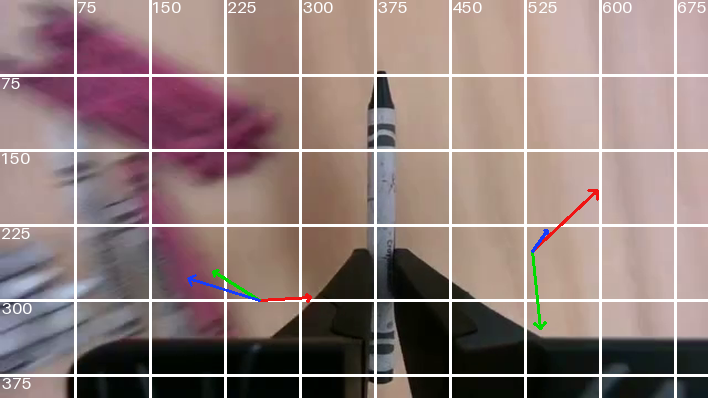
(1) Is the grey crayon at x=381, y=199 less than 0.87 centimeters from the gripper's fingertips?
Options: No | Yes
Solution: No
